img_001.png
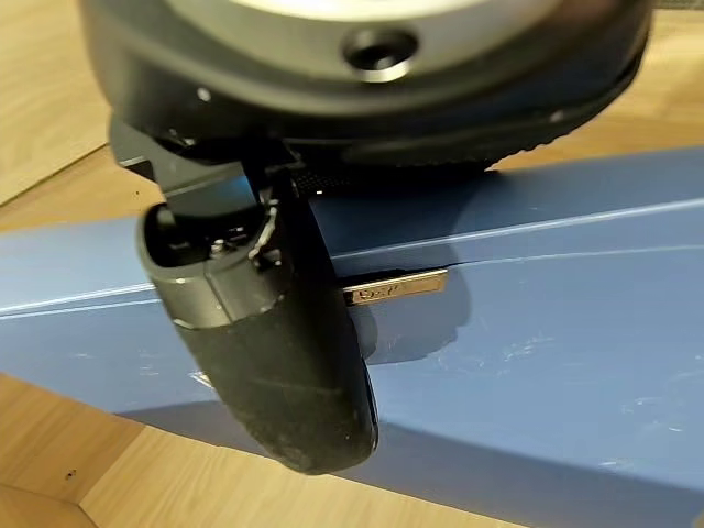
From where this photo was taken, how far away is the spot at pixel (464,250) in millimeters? About 84 millimetres
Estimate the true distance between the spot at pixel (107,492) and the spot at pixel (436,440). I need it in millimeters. About 532 millimetres
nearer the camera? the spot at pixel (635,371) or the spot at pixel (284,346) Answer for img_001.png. The spot at pixel (284,346)
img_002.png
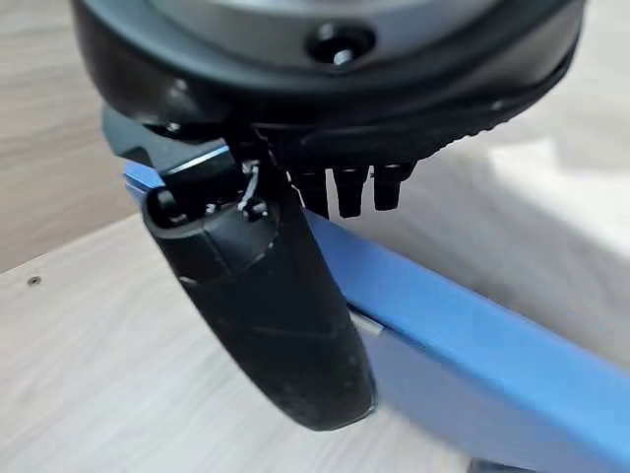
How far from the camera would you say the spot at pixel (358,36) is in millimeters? About 45 millimetres
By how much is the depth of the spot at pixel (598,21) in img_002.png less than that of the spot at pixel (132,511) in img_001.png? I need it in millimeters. 330 millimetres
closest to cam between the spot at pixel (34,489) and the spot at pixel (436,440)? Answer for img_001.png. The spot at pixel (436,440)
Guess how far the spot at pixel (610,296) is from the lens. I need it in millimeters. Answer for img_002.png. About 155 millimetres
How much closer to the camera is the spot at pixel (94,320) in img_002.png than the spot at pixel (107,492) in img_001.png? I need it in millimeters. 135 millimetres
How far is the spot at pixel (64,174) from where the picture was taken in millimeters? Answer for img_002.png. About 332 millimetres
